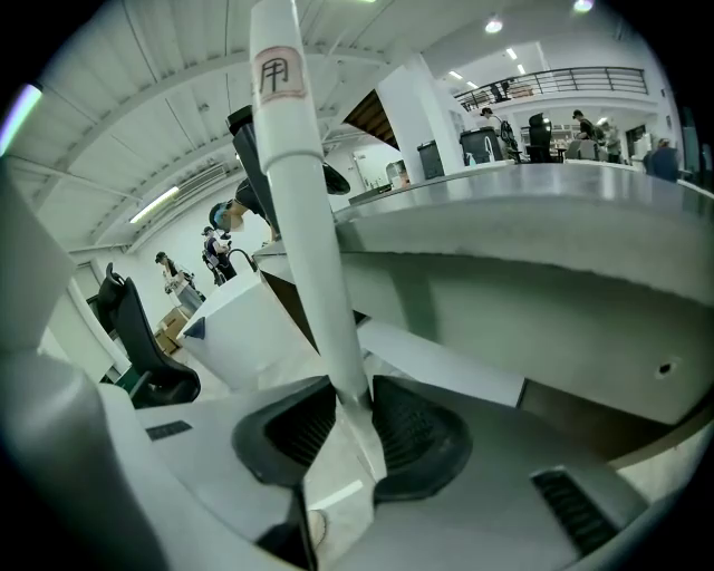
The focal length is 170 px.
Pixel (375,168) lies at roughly 371.5 cm from the camera.
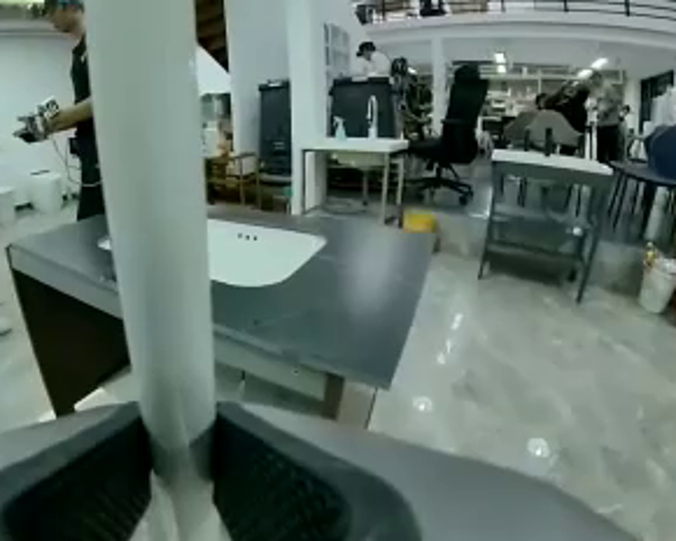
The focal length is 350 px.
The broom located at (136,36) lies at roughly 4.5 cm from the camera.
